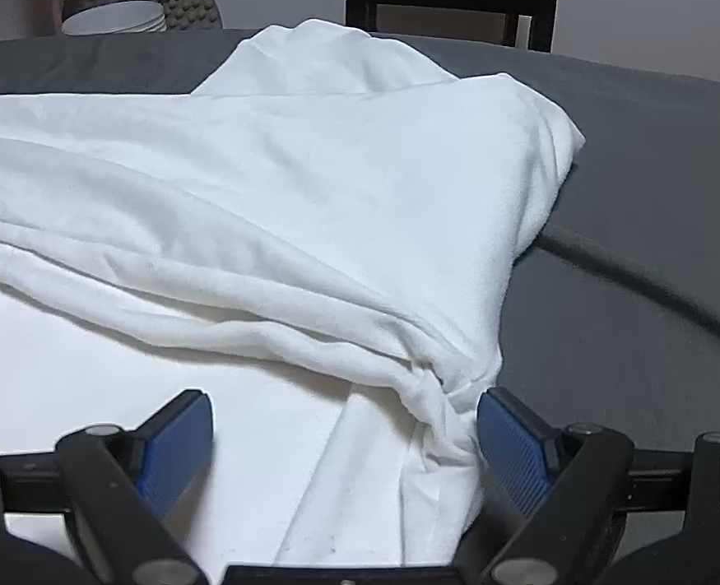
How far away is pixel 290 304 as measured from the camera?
7.10 inches

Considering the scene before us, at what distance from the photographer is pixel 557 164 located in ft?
0.908

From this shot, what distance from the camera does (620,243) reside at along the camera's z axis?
270mm

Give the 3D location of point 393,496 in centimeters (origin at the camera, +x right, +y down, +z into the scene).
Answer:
(0.8, 5.0, 14.6)

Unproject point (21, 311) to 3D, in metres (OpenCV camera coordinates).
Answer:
(-0.133, 0.009, 0.217)

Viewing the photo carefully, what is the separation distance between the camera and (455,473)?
14.4 centimetres

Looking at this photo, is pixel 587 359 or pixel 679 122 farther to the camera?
pixel 679 122

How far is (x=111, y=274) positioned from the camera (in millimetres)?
213

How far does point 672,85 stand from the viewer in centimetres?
43.5

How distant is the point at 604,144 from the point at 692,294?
0.454 feet

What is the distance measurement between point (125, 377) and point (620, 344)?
0.179 metres

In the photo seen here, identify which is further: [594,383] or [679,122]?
[679,122]

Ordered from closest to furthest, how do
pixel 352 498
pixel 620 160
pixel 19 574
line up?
1. pixel 19 574
2. pixel 352 498
3. pixel 620 160

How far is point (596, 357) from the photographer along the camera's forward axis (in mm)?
215

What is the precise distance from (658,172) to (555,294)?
14.8 cm

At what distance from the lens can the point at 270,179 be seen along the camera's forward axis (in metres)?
0.239

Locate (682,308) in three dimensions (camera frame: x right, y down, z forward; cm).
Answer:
(13.5, 0.8, 23.3)

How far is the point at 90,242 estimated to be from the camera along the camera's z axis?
215 millimetres

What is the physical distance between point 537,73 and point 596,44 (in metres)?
1.178

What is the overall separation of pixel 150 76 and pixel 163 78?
12 millimetres

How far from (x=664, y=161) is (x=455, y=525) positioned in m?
0.291

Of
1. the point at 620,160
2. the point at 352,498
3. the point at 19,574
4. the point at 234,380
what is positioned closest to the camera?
the point at 19,574

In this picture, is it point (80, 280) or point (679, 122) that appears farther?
point (679, 122)
